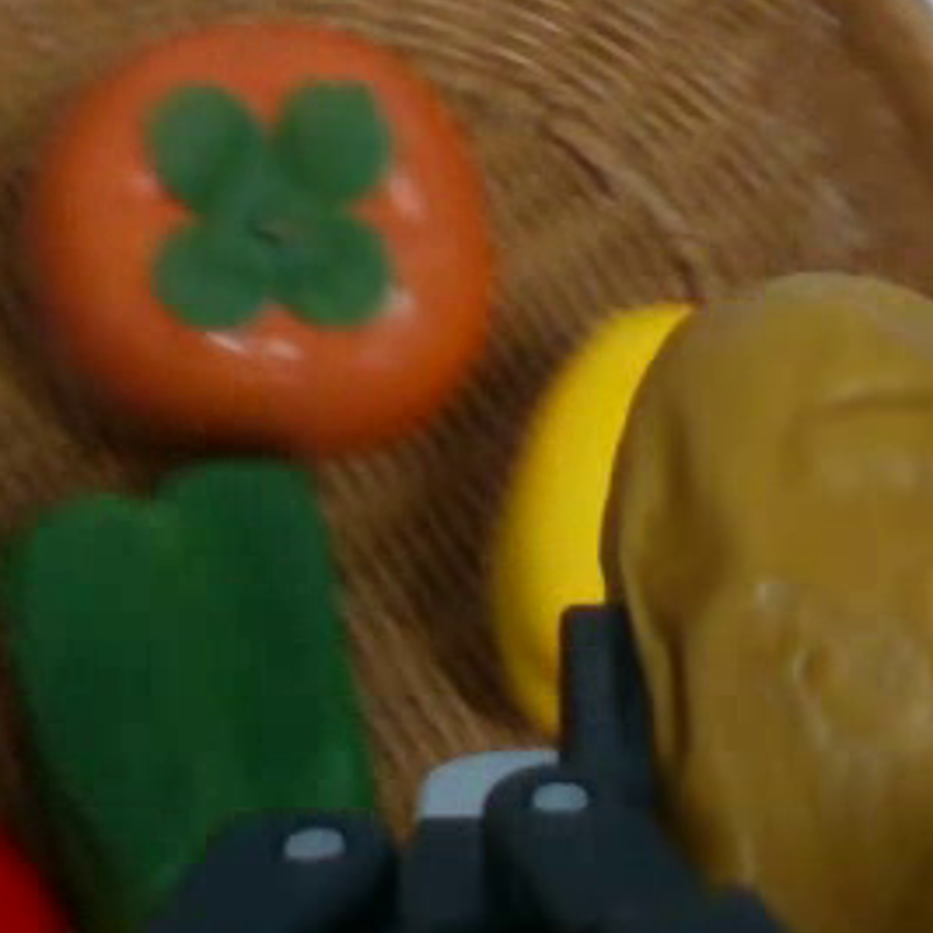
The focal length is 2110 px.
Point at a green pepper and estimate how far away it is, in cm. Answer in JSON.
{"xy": [172, 620], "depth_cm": 36.8}
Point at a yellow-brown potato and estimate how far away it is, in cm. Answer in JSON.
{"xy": [896, 525], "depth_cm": 16.8}
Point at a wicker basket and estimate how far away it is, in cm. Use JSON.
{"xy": [700, 78], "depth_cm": 46.4}
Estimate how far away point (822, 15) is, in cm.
44.7
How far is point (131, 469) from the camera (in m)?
0.436
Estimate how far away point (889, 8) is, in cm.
43.2
